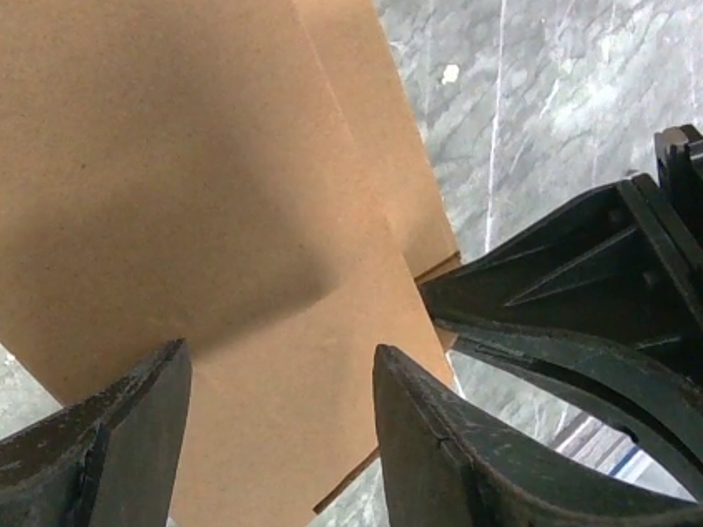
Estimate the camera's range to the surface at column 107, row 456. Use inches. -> The camera is 3.4 in from the surface at column 107, row 456.
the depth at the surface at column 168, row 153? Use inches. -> It's about 5.2 in away.
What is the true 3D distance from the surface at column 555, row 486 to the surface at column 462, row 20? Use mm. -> I'd say 211 mm.
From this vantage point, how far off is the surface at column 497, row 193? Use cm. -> Depth: 28.8 cm.
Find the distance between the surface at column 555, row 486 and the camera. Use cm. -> It's 7.4 cm away.
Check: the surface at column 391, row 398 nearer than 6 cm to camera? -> no
